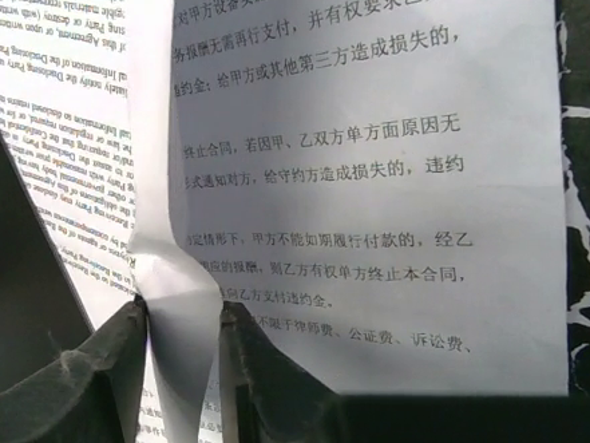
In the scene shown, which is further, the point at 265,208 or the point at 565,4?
the point at 265,208

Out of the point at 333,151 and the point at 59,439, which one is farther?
the point at 333,151

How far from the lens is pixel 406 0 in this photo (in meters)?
0.125

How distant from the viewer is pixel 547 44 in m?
0.115

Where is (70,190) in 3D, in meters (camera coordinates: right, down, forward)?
(-0.077, -0.011, 0.190)

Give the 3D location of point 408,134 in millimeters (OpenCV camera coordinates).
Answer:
(24, -19, 133)

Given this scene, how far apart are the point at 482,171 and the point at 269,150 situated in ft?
0.167

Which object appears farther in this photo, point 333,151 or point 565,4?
point 333,151

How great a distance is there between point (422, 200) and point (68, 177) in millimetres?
116

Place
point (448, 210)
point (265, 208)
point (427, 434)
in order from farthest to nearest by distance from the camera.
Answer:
1. point (265, 208)
2. point (448, 210)
3. point (427, 434)

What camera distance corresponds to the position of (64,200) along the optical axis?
192 millimetres

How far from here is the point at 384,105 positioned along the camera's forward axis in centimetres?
13.4

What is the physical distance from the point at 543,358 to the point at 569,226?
0.031 m

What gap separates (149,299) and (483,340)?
8.0cm

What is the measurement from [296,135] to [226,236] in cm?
3.8

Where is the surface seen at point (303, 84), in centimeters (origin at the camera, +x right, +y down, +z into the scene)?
(0.1, -3.2, 14.0)

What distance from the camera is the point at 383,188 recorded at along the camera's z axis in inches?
5.53

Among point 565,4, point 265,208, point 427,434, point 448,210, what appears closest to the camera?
point 427,434

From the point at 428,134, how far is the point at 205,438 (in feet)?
0.436

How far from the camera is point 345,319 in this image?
157 mm

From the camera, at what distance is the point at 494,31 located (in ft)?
0.389

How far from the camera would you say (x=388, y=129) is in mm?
135

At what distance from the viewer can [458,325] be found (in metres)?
0.144
